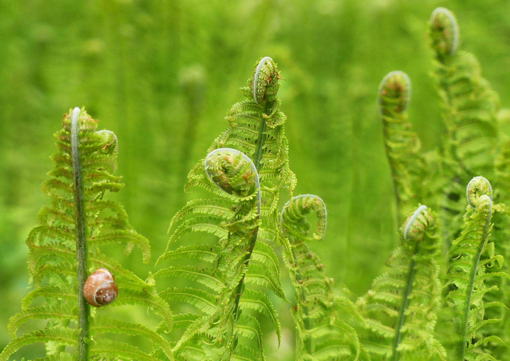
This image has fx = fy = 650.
1. Which is closest to the camera between the fern growing upright at (461,117) and the brown snail shell?
Of the two, the fern growing upright at (461,117) and the brown snail shell, the one nearest the camera is the brown snail shell.
2. Length of the straight line joining the spot at (44,224) and the tall fern stalk at (234,227)?
The tall fern stalk at (234,227) lies at a distance from the spot at (44,224) of about 96 millimetres.
3. The tall fern stalk at (234,227): more than 750 millimetres from the lens or not?
No.
4. In terms of depth, which comes first from the camera: the spot at (402,187) or the spot at (44,224)?
Of the spot at (402,187) and the spot at (44,224), the shallower in depth is the spot at (44,224).
5. Please tell me the depth of the spot at (73,166) as seen from the camera.
From where the picture was taken, the spot at (73,166) is about 314 millimetres away.
6. What's the camera's distance to the spot at (493,149)?
By my estimate, the spot at (493,149) is 490 millimetres from the camera.
7. Estimate the real-world distance between the fern growing upright at (461,117) and the spot at (73,166).
Going straight from the fern growing upright at (461,117) to the spot at (73,166) covers 315 millimetres.
